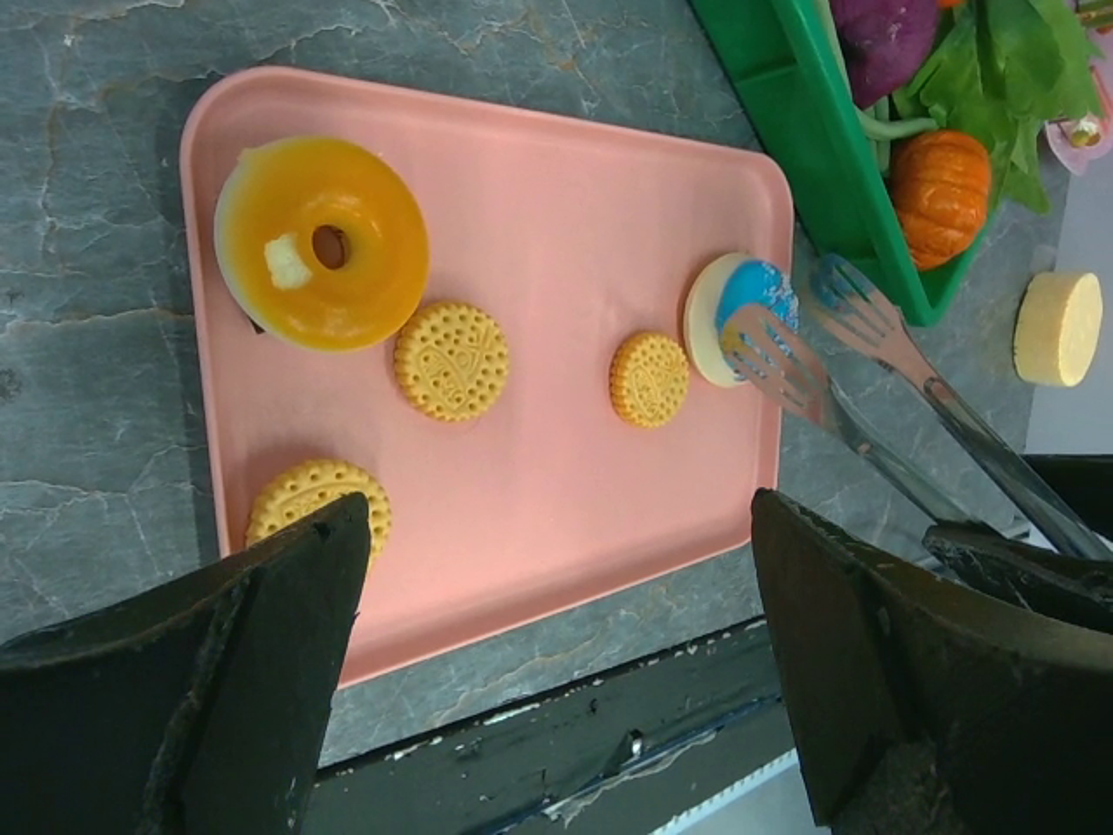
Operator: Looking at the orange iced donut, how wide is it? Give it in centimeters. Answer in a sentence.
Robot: I'd say 6.5 cm.
